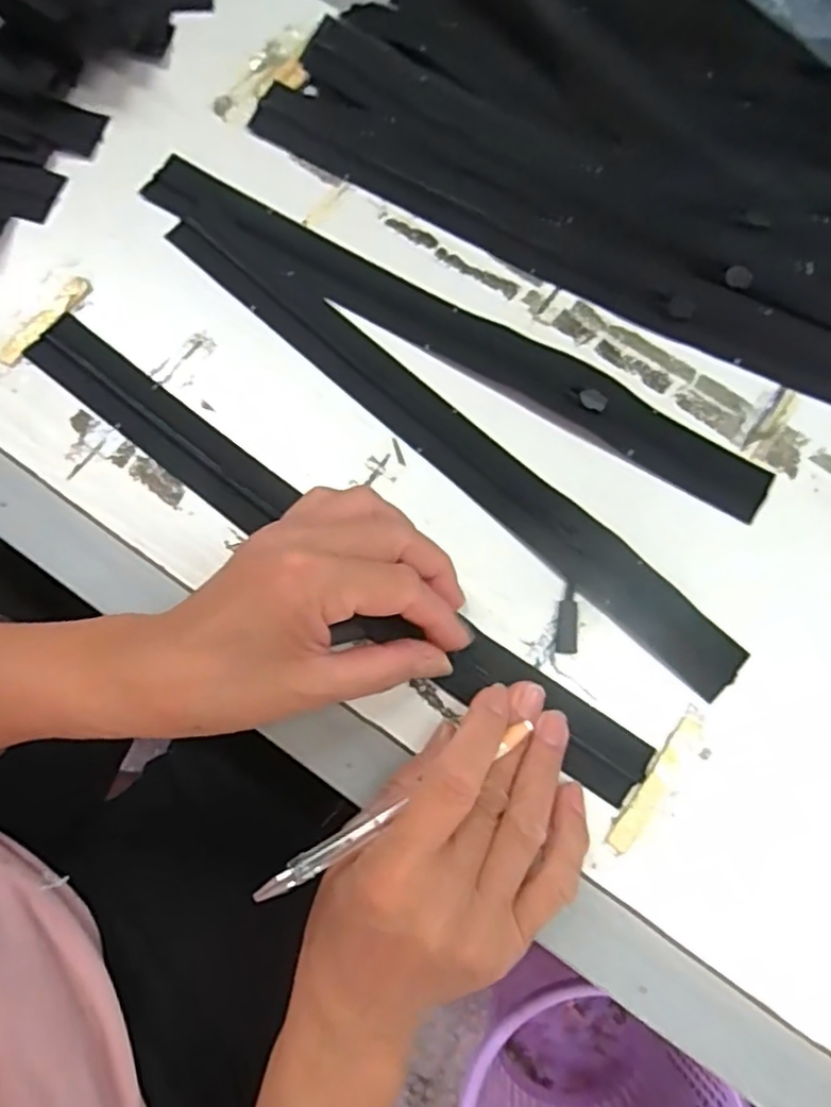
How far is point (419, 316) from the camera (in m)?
0.34
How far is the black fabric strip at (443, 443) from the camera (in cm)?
33.6
